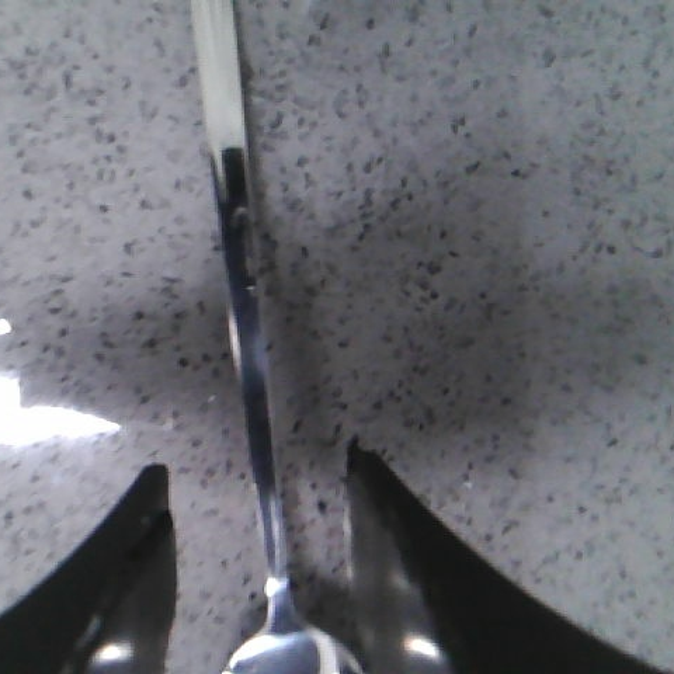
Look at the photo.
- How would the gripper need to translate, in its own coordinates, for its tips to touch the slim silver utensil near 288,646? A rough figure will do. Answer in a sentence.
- The fingertips need to go 0.01 meters to the right, 0.06 meters down and 0.03 meters forward.
